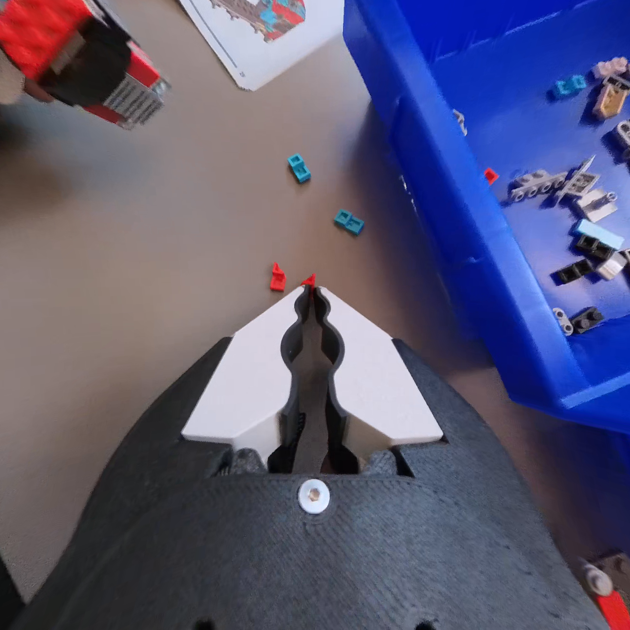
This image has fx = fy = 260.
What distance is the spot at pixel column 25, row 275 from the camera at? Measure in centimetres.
16.2 centimetres
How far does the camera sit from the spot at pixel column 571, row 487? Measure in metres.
0.138 metres
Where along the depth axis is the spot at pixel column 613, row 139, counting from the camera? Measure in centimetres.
15.5 centimetres
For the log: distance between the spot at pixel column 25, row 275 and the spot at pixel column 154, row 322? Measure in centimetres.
8.8 centimetres
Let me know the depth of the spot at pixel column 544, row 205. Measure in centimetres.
15.4 centimetres
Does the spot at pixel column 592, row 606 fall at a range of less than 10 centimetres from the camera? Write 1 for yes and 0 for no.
1
